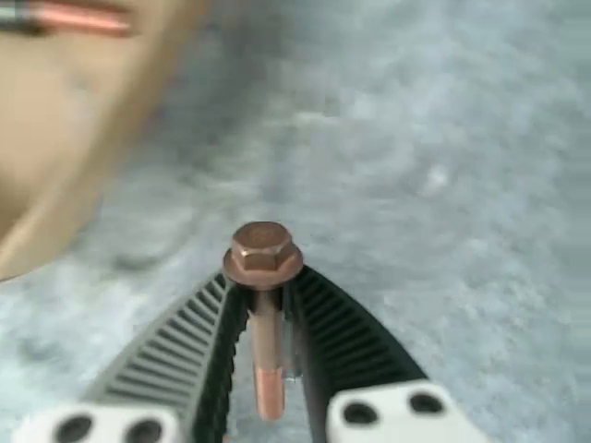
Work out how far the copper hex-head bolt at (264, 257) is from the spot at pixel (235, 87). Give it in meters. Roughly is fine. Straight line: 0.08 meters.
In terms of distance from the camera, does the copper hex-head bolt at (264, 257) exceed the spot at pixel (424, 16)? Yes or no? No
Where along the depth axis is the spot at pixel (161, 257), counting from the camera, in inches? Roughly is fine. Maybe 7 inches.
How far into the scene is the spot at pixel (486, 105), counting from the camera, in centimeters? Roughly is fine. Roughly 15 centimeters from the viewpoint.
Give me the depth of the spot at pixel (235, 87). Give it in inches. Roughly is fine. The spot at pixel (235, 87) sits about 6 inches away.
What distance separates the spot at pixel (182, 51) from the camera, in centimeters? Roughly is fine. 16 centimeters from the camera.
